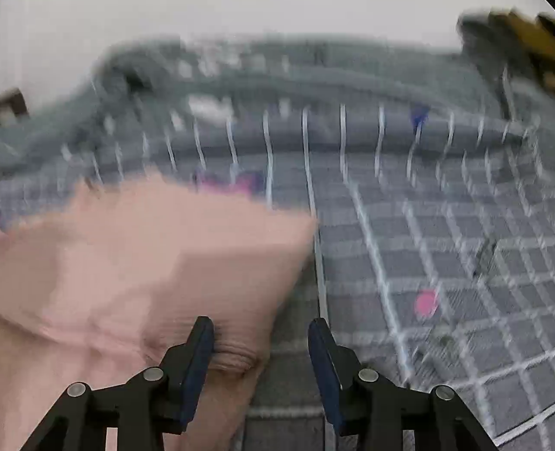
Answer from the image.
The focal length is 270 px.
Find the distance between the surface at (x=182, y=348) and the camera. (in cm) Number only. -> 8.6
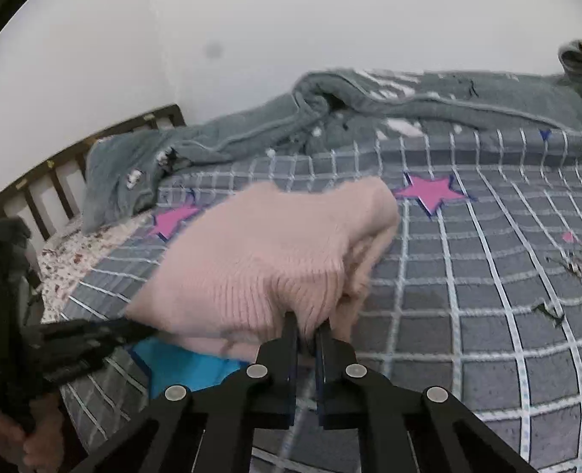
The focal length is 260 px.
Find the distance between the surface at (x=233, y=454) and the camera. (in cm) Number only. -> 4.3
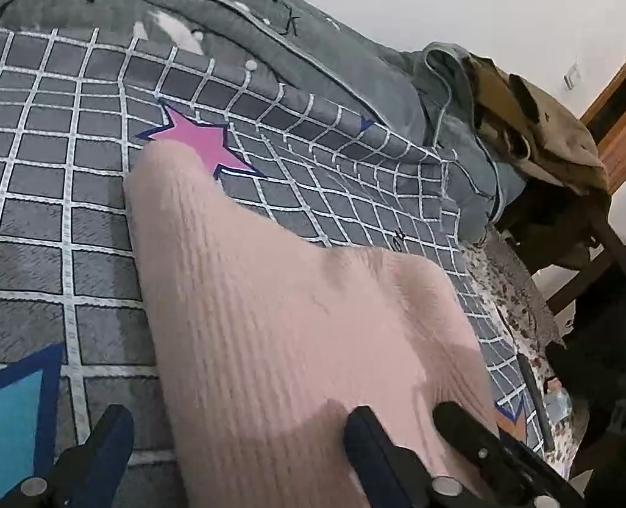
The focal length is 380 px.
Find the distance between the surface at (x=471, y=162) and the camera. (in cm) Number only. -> 60.8
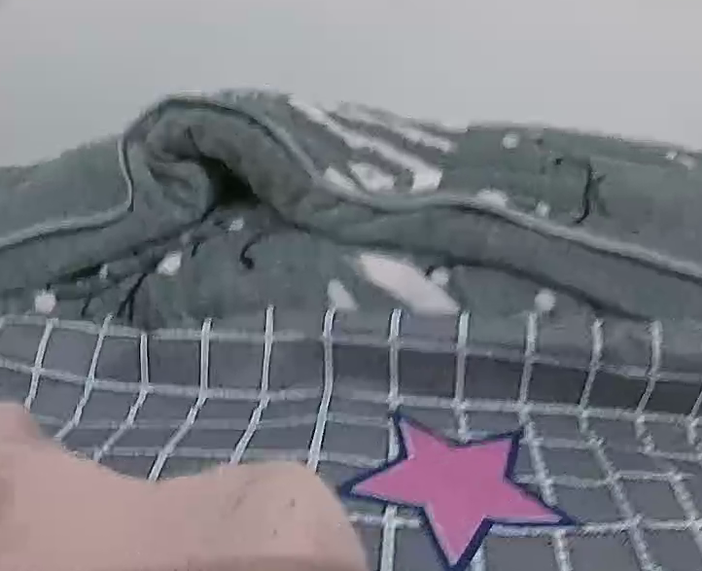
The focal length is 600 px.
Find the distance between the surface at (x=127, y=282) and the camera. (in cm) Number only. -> 42.3
